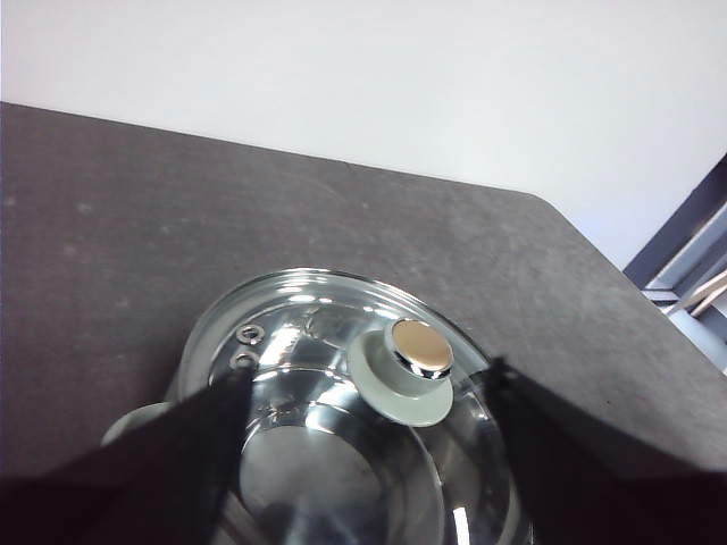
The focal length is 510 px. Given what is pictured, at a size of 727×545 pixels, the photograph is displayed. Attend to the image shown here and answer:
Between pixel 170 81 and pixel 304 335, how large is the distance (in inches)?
18.57

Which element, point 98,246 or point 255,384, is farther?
point 98,246

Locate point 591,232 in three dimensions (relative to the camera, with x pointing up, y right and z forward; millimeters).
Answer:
(111, 594, 1403)

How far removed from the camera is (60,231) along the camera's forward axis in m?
0.52

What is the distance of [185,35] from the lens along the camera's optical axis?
66.0 centimetres

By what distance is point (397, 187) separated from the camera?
2.973 feet

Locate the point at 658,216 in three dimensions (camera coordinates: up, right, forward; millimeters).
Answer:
(163, 820, 1486)

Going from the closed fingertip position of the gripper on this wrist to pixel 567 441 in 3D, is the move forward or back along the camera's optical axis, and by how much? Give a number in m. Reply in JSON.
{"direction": "back", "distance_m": 0.042}

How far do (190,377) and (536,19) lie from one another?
0.83 metres

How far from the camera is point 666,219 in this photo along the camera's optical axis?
4.965 feet

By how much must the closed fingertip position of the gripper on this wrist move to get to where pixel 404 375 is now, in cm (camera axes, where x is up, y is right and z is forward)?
(-3.1, 1.9, 15.8)

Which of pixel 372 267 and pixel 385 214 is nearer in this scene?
pixel 372 267

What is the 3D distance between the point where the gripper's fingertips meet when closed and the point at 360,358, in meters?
0.18

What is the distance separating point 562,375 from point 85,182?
2.078ft

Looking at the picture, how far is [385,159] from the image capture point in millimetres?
937

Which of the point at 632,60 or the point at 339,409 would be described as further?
the point at 632,60

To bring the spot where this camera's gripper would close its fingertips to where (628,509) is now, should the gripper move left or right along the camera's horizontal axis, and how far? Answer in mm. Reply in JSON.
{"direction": "right", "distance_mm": 37}

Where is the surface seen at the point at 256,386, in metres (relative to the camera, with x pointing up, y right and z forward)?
(-0.086, -0.087, 0.389)

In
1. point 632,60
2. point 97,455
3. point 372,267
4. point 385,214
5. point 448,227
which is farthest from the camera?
point 632,60

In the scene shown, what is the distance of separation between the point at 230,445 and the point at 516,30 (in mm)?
900

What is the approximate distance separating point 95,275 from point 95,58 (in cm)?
31.2

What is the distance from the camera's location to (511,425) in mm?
115

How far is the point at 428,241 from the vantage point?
31.88 inches

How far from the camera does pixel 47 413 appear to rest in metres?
0.38

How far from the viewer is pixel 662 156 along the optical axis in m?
1.27

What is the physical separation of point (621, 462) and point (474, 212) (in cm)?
90.8

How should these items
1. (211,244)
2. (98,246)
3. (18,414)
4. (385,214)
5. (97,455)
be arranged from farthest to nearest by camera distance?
(385,214)
(211,244)
(98,246)
(18,414)
(97,455)
